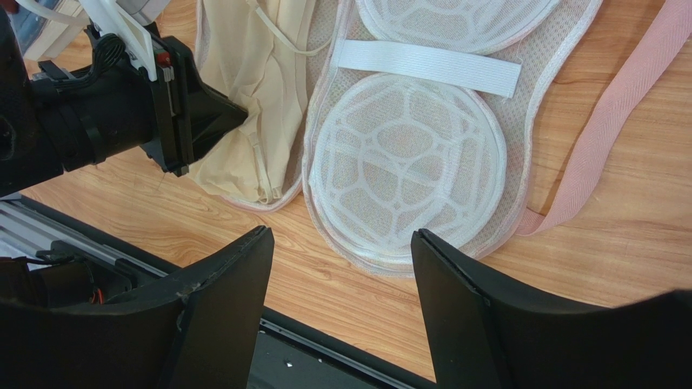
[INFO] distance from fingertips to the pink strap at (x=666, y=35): 21.9 cm.
